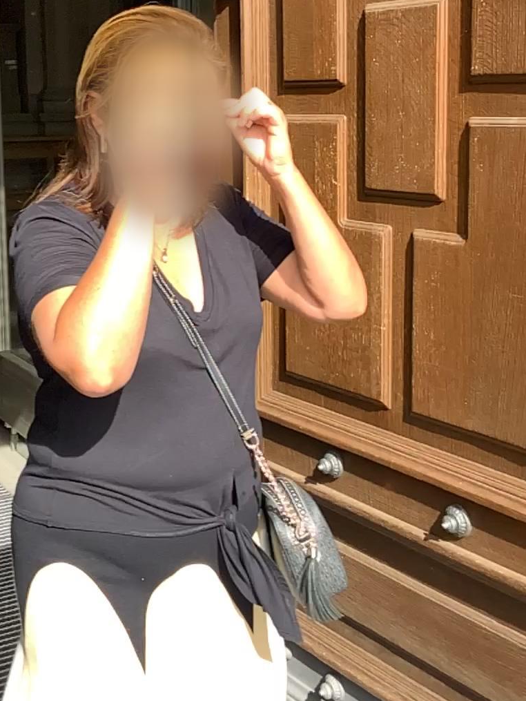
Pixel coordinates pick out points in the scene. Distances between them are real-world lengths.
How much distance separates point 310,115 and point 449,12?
459mm

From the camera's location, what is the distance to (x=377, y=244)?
7.22 feet

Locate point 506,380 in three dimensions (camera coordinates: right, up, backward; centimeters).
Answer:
(43, -5, -198)

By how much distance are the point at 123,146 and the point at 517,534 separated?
3.57ft

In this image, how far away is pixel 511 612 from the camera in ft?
6.79

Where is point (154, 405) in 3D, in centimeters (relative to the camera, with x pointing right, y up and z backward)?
(-14, -7, -149)

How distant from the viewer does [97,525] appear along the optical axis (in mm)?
1511

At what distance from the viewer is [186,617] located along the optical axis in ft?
5.14

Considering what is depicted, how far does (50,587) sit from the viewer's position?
1.53 metres

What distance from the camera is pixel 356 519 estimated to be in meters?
2.40

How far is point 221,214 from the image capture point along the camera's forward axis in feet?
5.34

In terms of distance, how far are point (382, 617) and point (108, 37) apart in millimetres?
1414

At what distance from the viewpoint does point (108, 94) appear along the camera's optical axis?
4.58 ft

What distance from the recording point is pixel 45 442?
1.55m

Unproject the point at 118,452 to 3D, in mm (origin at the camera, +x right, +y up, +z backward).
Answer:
(-193, -135, -1499)

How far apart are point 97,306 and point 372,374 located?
1.07 m
